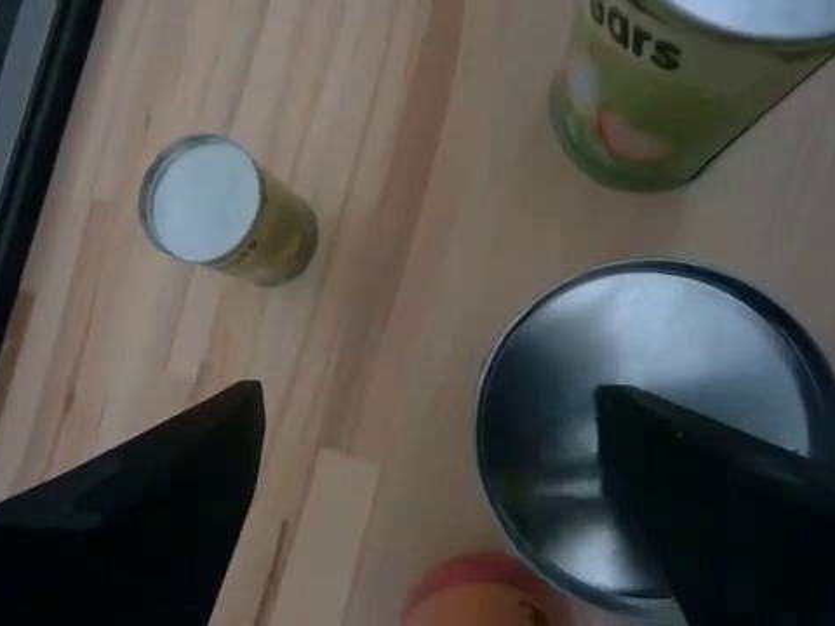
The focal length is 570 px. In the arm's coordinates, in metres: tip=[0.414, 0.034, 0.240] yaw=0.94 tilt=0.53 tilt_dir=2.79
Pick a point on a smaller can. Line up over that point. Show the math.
Smaller can: at (228, 223)
Going straight down, the gripper lands at: (480, 411)
Offset right in the picture ≈ -0.120 m
Offset up in the picture ≈ 0.095 m
Picture right, in the arm's axes = (cos(yaw), sin(yaw)) = (cos(0.94), sin(0.94)) = (0.590, 0.808)
Picture up, in the arm's axes = (-sin(yaw), cos(yaw)) = (-0.808, 0.590)
Move = offset right * picture right + offset up * picture up = -0.120 * (0.590, 0.808) + 0.095 * (-0.808, 0.590) = (-0.148, -0.041) m
Target = tip + move = (0.414, 0.034) + (-0.148, -0.041) = (0.266, -0.007) m
Length of the move = sqrt((-0.148)^2 + (-0.041)^2) = 0.154 m
Lined up already (within 0.02 m)? 0.154 >= 0.02, so no
